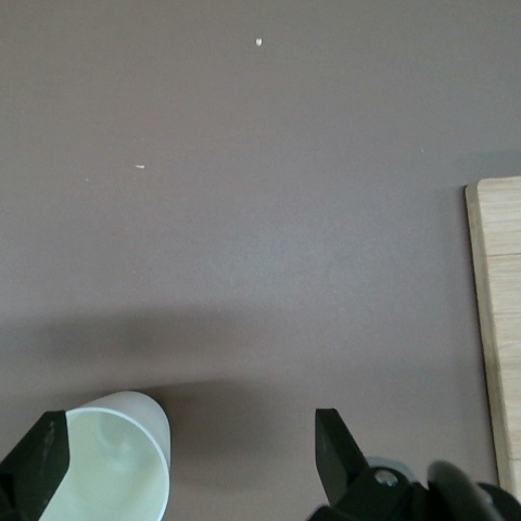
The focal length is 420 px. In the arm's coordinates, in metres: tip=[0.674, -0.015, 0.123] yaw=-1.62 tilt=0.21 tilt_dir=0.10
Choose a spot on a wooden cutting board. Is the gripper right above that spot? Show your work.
Wooden cutting board: at (516, 212)
Where the gripper would land: (207, 366)
Offset right in the image ~ 0.206 m
Offset up in the image ~ 0.099 m
Image right, in the arm's axes = (cos(yaw), sin(yaw)) = (cos(-1.62), sin(-1.62)) = (-0.049, -0.999)
Image up, in the arm's axes = (-sin(yaw), cos(yaw)) = (0.999, -0.049)
Move = offset right * image right + offset up * image up = 0.206 * (-0.049, -0.999) + 0.099 * (0.999, -0.049) = (0.089, -0.211) m
Goal = tip + move = (0.674, -0.015) + (0.089, -0.211) = (0.763, -0.226) m
Length of the move = sqrt(0.089**2 + (-0.211)**2) = 0.229 m
Lined up (within 0.02 m)? 0.229 >= 0.02, so no
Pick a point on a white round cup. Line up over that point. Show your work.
White round cup: at (115, 480)
Where the gripper would land: (207, 366)
Offset right in the image ~ -0.061 m
Offset up in the image ~ -0.071 m
Image right, in the arm's axes = (cos(yaw), sin(yaw)) = (cos(-1.62), sin(-1.62)) = (-0.049, -0.999)
Image up, in the arm's axes = (-sin(yaw), cos(yaw)) = (0.999, -0.049)
Move = offset right * image right + offset up * image up = -0.061 * (-0.049, -0.999) + (-0.071) * (0.999, -0.049) = (-0.068, 0.064) m
Goal = tip + move = (0.674, -0.015) + (-0.068, 0.064) = (0.606, 0.049) m
Length of the move = sqrt((-0.068)**2 + 0.064**2) = 0.093 m
Lined up before the move (within 0.02 m)? 0.093 >= 0.02, so no
